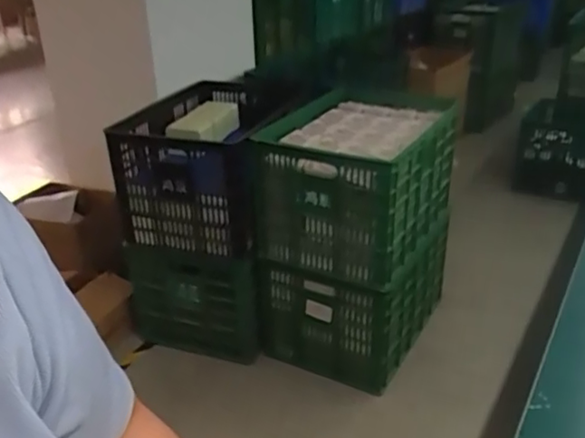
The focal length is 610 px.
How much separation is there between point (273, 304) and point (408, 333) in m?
0.47

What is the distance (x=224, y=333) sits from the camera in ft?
6.58

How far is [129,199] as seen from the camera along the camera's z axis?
6.295 feet

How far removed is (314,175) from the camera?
1.69m

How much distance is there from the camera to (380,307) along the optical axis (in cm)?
173.8

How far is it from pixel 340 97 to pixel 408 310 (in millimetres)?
730

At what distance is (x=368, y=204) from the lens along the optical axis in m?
1.63

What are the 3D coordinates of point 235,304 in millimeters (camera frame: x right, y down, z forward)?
(-182, 276, 1961)

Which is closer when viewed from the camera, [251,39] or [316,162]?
[316,162]

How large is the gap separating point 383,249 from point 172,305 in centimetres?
74.9

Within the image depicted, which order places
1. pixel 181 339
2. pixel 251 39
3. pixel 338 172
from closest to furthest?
pixel 338 172, pixel 181 339, pixel 251 39

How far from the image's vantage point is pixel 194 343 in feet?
6.63

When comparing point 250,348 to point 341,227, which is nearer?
point 341,227

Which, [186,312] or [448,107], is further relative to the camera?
[186,312]

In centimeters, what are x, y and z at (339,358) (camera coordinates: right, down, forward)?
(14.5, 43.6, 189.6)

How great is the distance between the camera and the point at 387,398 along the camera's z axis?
1.88 metres

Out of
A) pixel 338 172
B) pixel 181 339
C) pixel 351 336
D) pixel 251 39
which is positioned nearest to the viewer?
pixel 338 172

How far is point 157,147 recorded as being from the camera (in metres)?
1.83

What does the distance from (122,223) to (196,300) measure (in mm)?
344

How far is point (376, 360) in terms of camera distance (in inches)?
72.19

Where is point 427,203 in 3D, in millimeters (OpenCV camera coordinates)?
(406, -48, 1828)

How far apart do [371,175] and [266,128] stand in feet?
1.54

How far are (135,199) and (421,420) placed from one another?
1.09 meters
